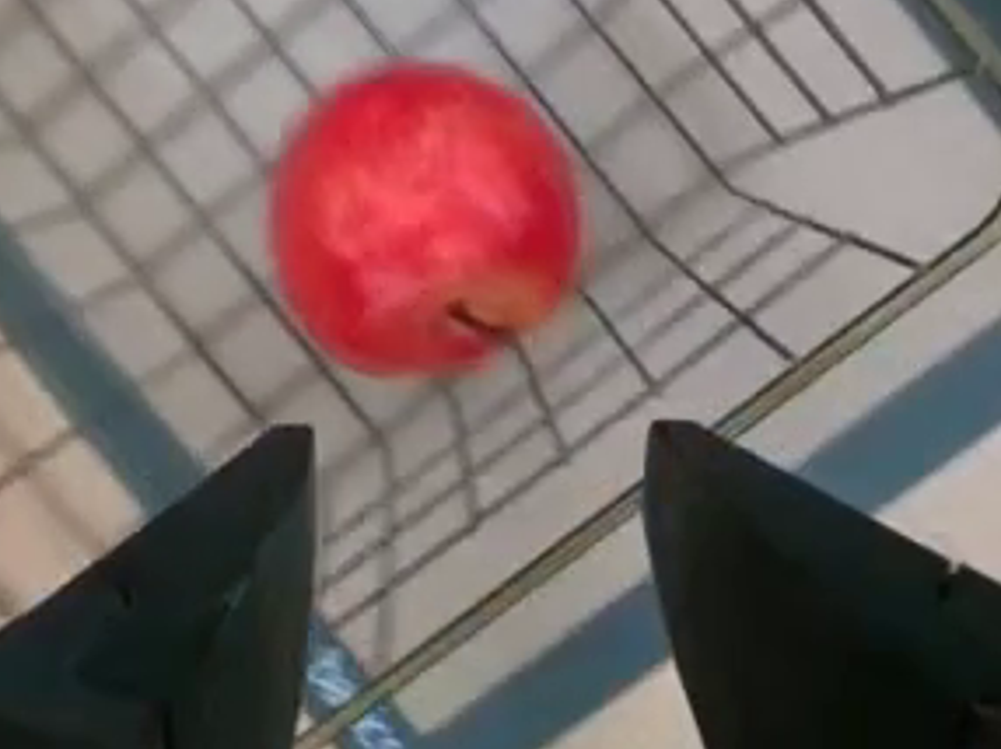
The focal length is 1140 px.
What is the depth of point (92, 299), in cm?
35.2
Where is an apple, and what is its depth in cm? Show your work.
Pixel: (428, 218)
Endpoints: (427, 64), (427, 376)
Size in pixels = 376 - 64 = 312 px
Physical size: about 7.8 cm
Depth = focal length * physical size / size in pixels = 1140 * 7.8 / 312 = 28.5 cm
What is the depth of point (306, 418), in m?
0.348
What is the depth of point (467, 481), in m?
0.345
